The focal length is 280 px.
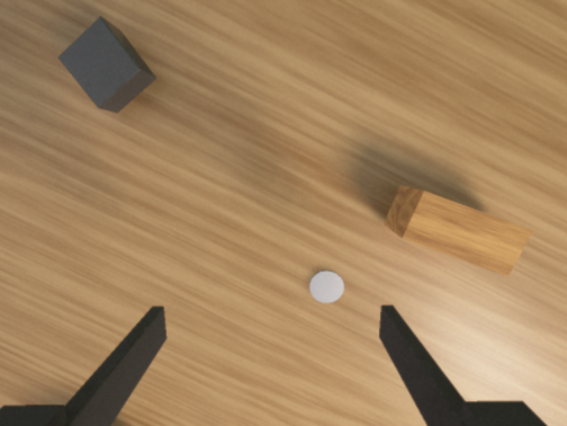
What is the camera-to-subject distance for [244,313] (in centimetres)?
20.4

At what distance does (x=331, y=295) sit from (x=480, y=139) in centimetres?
13.9

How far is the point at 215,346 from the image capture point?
210 millimetres

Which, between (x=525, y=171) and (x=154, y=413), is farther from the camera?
(x=154, y=413)

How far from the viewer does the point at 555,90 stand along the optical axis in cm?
16.4

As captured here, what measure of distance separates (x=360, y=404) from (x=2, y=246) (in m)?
0.29

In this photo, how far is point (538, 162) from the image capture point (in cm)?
17.2

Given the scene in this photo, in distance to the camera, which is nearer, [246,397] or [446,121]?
[446,121]

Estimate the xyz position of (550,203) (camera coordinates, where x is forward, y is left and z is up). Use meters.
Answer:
(0.176, -0.172, 0.006)

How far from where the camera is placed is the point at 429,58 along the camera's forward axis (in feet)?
0.54

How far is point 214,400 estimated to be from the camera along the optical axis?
220 millimetres

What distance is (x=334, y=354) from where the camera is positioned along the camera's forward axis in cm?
20.6

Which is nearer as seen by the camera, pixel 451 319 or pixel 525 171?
pixel 525 171

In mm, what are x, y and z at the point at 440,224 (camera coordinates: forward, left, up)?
(149, -85, -7)

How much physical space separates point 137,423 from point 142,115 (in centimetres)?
24.2

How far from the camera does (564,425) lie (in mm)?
207

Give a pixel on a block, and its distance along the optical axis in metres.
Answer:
(457, 230), 0.149 metres

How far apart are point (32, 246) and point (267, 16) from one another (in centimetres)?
22.7

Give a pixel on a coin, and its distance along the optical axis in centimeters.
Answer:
(326,286), 19.4 centimeters
